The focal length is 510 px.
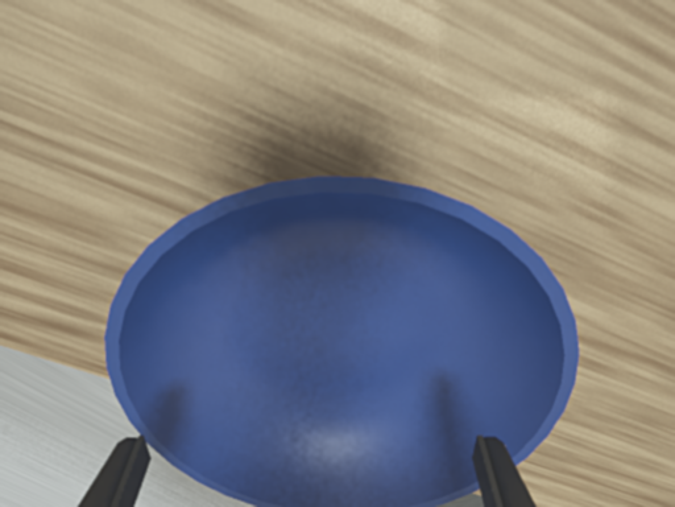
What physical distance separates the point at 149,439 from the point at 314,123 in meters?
0.085

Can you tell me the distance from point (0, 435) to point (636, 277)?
0.196 m

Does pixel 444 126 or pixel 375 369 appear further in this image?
pixel 375 369

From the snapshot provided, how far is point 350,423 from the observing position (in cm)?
14.6

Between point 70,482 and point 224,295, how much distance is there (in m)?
0.113

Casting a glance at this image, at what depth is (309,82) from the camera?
0.101 m

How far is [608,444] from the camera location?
158 millimetres

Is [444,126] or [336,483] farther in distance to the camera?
[336,483]

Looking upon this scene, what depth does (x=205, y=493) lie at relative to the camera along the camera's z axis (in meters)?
0.181

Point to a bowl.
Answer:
(339, 343)

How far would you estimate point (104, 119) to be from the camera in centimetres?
10.6

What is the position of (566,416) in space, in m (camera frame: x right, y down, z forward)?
(0.068, 0.049, 0.151)

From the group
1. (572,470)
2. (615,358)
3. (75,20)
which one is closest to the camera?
(75,20)

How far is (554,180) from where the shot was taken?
111mm

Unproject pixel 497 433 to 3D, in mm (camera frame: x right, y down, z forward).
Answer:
(41, 46, 129)

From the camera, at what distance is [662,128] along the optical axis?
0.104 metres

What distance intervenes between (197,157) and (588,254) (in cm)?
9.3

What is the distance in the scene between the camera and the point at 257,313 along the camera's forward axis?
12.8 centimetres
